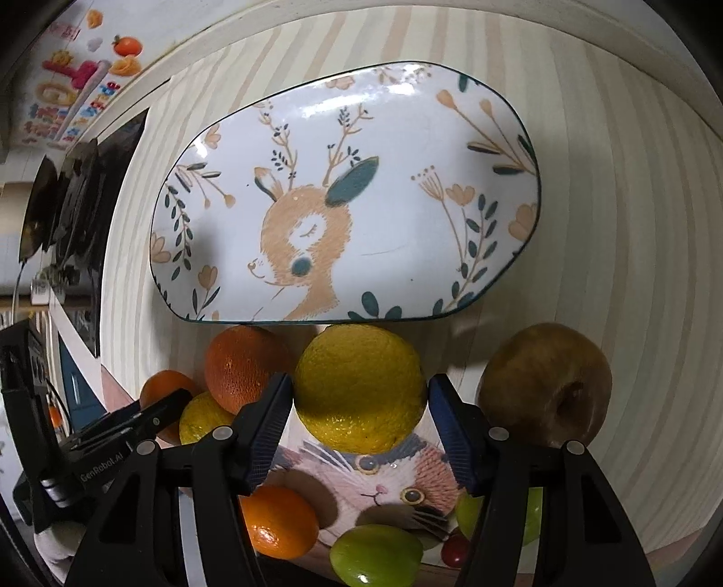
Q1. I'm about to grab the dimpled yellow lemon at (360, 398). How wide is it? A rough figure will do.
A1. 54 mm

Q2. Please tell me the depth of the oval plate as seen from the camera. A rough figure will do.
A2. 147 mm

Q3. How far does the dimpled yellow lemon at (360, 398) lie from the point of view of this shot? A rough figure will do.
A3. 102 mm

Q4. distance camera the brownish apple
A rough figure will do.
A4. 82 mm

